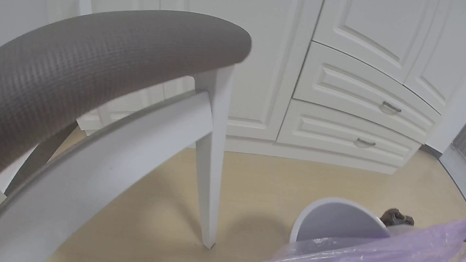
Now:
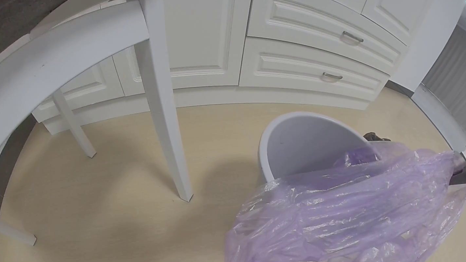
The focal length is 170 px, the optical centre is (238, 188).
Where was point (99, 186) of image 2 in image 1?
[128, 211]
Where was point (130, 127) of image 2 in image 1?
[168, 160]
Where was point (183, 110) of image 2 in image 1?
hidden
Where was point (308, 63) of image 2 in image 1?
[345, 128]
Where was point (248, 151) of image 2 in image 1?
[274, 208]
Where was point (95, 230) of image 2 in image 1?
[116, 253]
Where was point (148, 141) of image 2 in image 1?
[182, 179]
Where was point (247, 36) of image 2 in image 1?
[293, 98]
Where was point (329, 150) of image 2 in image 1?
[352, 232]
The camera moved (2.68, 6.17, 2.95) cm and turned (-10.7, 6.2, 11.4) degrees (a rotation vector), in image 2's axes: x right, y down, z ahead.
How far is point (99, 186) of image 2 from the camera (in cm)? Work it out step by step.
Match in image 1: (128, 211)
Lens distortion: too large to triangulate
Estimated depth ≈ 39.6 cm
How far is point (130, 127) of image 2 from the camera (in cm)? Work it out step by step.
Match in image 1: (168, 160)
Lens distortion: too large to triangulate
Estimated depth ≈ 51.5 cm
